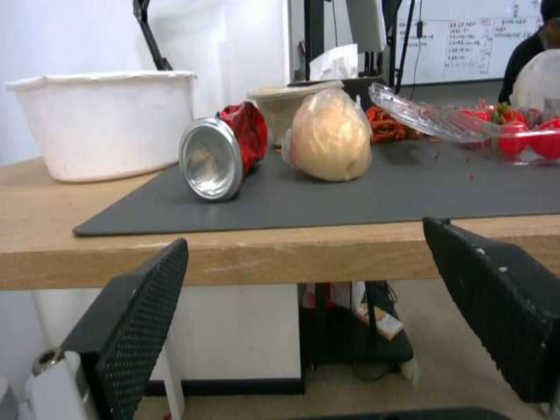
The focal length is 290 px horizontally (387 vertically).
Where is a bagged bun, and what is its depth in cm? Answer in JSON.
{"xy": [327, 146], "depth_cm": 25.7}
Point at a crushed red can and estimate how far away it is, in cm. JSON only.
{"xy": [222, 146], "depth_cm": 22.8}
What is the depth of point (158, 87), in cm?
34.4
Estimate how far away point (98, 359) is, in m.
0.067
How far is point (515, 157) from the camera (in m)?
0.277
